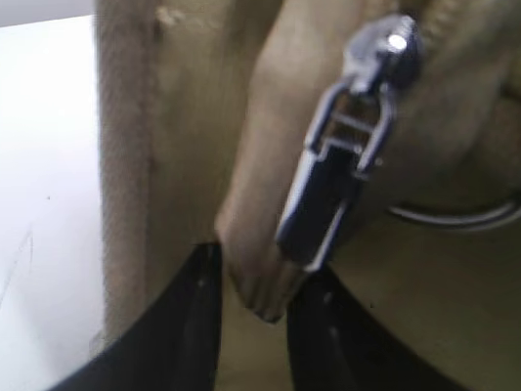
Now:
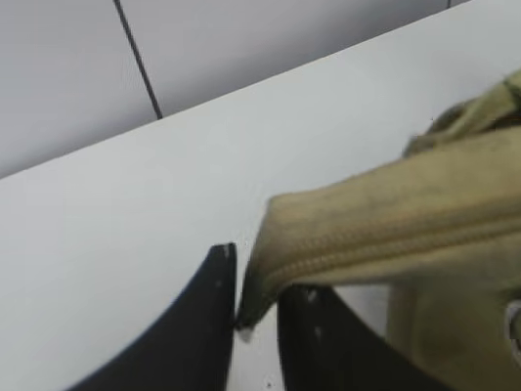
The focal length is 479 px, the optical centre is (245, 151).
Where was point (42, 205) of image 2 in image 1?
out of view
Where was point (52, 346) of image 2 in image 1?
out of view
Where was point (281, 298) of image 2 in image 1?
on the gripper
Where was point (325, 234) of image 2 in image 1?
moved
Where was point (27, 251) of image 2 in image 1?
out of view
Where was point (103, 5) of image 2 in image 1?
out of view
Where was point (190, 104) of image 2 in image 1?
out of view
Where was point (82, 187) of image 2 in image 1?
out of view
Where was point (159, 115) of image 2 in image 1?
out of view
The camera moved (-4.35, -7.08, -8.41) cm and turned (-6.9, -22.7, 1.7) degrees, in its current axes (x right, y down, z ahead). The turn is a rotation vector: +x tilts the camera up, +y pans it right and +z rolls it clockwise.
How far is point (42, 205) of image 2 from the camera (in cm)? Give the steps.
In image 1: out of view, so can't triangulate
Estimated depth: about 39.6 cm
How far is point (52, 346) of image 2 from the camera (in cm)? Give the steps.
In image 1: out of view, so can't triangulate
Estimated depth: about 30.8 cm
